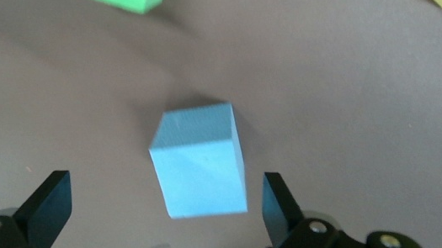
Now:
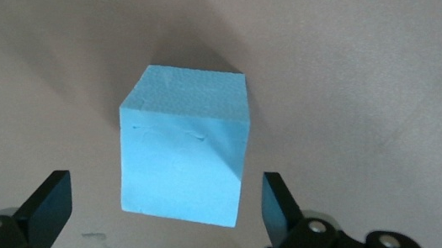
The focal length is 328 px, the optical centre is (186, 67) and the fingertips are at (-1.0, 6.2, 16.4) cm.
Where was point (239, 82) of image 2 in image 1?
[226, 111]
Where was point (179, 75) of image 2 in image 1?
[185, 116]
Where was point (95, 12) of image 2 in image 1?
[120, 88]
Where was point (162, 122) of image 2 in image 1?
[179, 153]
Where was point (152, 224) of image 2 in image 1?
[200, 226]
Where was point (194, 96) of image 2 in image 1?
[196, 129]
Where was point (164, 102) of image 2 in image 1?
[177, 139]
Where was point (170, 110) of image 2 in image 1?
[181, 144]
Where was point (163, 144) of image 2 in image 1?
[183, 167]
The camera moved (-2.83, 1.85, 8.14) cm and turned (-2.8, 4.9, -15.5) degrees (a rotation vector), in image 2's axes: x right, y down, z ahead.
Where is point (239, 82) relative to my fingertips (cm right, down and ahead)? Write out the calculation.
Same point in image 1: (226, 111)
Lens distortion: small
Without the rotation = (226, 111) rotated by (2.8, -4.9, 15.5) degrees = (187, 100)
Parallax in x = 187 - 239 = -52 px
Pixels from centre = 187 - 186 = 1 px
Depth = (focal length × move right - pixels from centre × move ahead) / parallax = (328 × (-2.83) - 1 × 8.14) / (-52) = (-928.24 - 8.14) / (-52) = -936.38 / (-52) = 18.0 cm
Right of the camera = (x - centre x) × depth / focal length = (239 - 186) × 18.0 / 328 = 2.9 cm
Down from the camera = (y - centre y) × depth / focal length = (82 - 67) × 18.0 / 328 = 0.8 cm
Offset = (right, down, depth) - fingertips = (2.9, 0.8, 18.0) - (-1.0, 6.2, 16.4) = (3.9, -5.4, 1.6) cm
Between the fingers? no
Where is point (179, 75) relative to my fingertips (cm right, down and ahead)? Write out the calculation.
Same point in image 1: (185, 116)
Lens distortion: small
Without the rotation = (185, 116) rotated by (2.8, -4.9, 15.5) degrees = (146, 94)
Parallax in x = 146 - 179 = -33 px
Pixels from centre = 146 - 186 = -40 px
Depth = (focal length × move right - pixels from centre × move ahead) / parallax = (328 × (-2.83) - (-40) × 8.14) / (-33) = (-928.24 - (-325.6)) / (-33) = -602.64 / (-33) = 18.3 cm
Right of the camera = (x - centre x) × depth / focal length = (179 - 186) × 18.3 / 328 = -0.4 cm
Down from the camera = (y - centre y) × depth / focal length = (75 - 67) × 18.3 / 328 = 0.4 cm
Offset = (right, down, depth) - fingertips = (-0.4, 0.4, 18.3) - (-1.0, 6.2, 16.4) = (0.6, -5.8, 1.9) cm
Between the fingers? no
